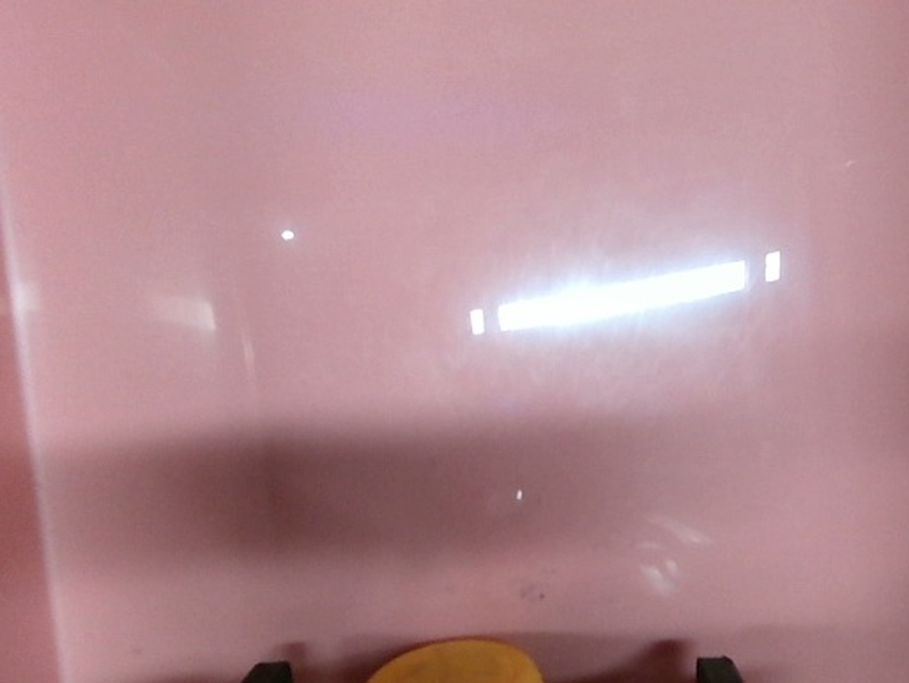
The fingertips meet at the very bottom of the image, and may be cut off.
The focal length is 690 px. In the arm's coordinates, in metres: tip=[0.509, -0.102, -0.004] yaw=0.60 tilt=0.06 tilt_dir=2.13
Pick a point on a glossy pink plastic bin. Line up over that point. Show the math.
Glossy pink plastic bin: pixel (630, 340)
Going straight down, the gripper lands at: (496, 676)
Error right in the picture ~ 0.032 m
Error up in the picture ~ 0.080 m
Picture right, in the arm's axes = (cos(yaw), sin(yaw)) = (cos(0.60), sin(0.60)) = (0.825, 0.565)
Picture up, in the arm's axes = (-sin(yaw), cos(yaw)) = (-0.565, 0.825)
Move = error right * picture right + error up * picture up = 0.032 * (0.825, 0.565) + 0.080 * (-0.565, 0.825) = (-0.019, 0.084) m
New position = tip + move = (0.509, -0.102) + (-0.019, 0.084) = (0.490, -0.018) m
Length of the move = sqrt((-0.019)**2 + 0.084**2) = 0.086 m
Already lined up (within 0.02 m)? 0.086 >= 0.02, so no
